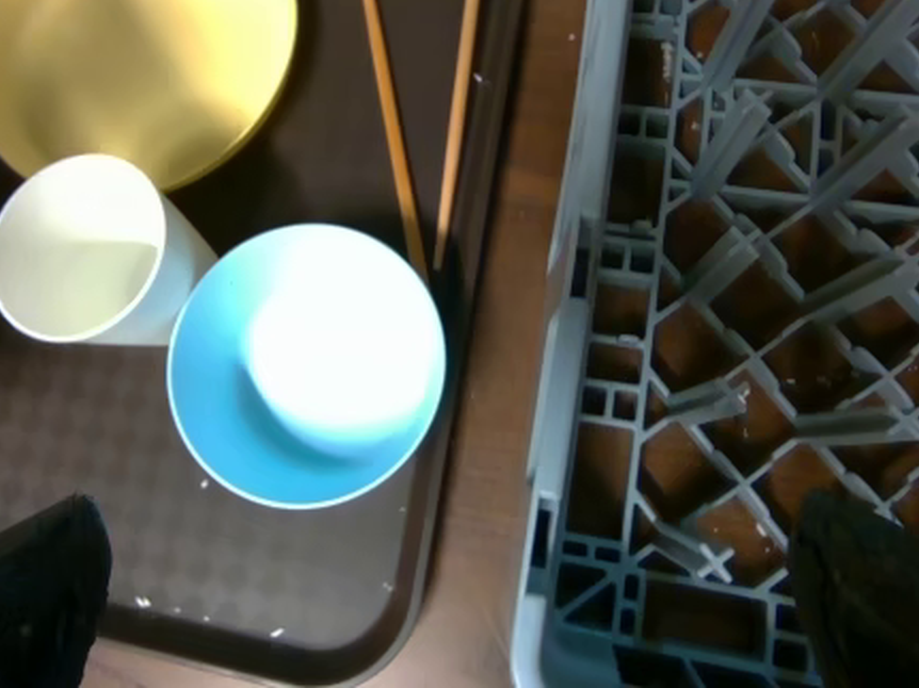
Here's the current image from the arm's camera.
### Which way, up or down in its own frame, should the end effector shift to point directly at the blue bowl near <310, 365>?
It's down.

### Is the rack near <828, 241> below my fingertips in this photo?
No.

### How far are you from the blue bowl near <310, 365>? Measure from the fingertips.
Looks like 246 millimeters.

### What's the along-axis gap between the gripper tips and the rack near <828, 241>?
Looks like 227 millimeters.

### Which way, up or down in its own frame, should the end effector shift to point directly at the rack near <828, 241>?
It's down in the gripper's frame.

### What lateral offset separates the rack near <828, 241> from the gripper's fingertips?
Around 178 millimeters right.

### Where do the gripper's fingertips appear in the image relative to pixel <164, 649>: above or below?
The gripper's fingertips appear above pixel <164, 649> in the image.

